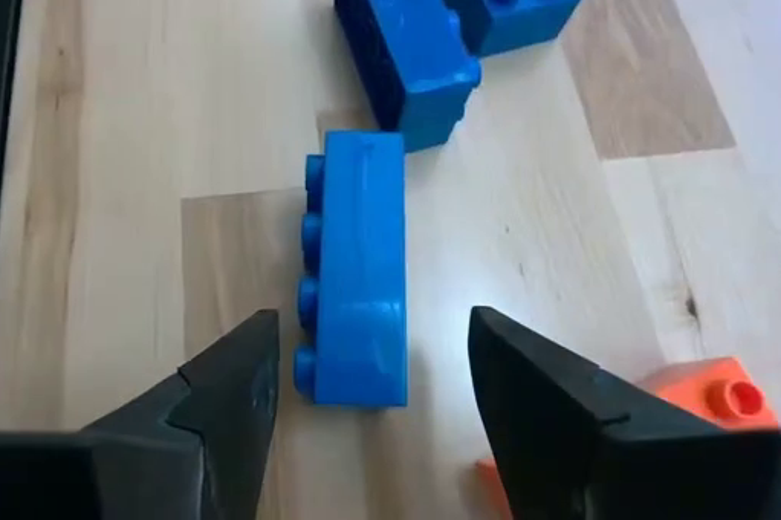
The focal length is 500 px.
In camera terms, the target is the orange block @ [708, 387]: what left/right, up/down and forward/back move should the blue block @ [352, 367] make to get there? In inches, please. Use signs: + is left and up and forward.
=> [-3.2, -0.2, +0.2]
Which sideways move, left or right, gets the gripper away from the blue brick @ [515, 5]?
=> left
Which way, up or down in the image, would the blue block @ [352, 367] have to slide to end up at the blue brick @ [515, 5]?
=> up
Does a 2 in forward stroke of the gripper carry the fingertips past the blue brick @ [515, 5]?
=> No.
